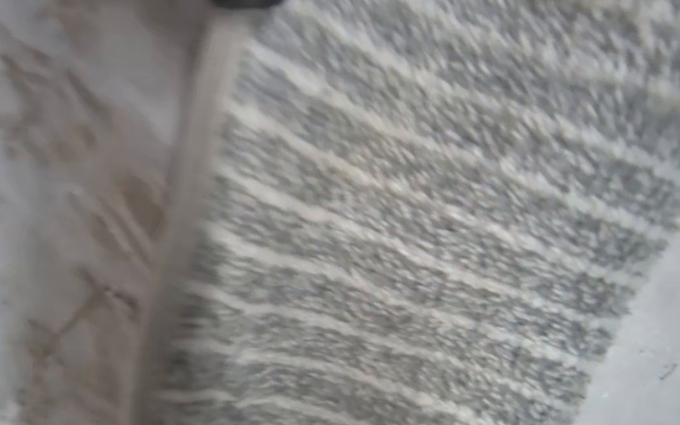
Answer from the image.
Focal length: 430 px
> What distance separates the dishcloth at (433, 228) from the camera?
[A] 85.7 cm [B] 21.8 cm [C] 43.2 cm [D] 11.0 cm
[D]
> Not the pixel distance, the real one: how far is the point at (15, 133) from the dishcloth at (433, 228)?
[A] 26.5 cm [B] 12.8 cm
[B]
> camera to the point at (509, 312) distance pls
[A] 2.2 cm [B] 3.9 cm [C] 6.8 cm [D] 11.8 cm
[D]
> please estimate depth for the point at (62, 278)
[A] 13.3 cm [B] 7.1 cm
[A]
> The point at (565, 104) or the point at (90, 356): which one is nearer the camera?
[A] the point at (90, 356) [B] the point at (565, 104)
[B]
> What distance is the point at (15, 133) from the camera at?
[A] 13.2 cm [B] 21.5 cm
[A]
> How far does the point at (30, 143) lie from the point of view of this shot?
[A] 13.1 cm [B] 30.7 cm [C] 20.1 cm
[A]
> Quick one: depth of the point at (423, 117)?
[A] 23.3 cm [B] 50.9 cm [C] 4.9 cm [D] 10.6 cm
[D]
